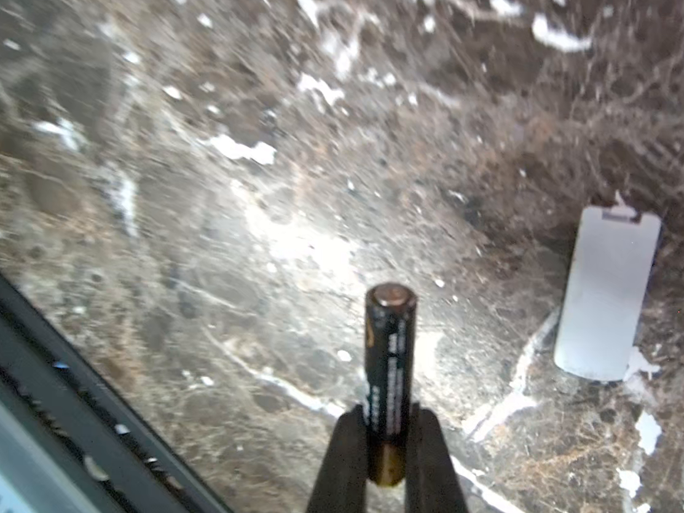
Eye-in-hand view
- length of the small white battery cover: 62 mm
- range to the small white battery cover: 143 mm
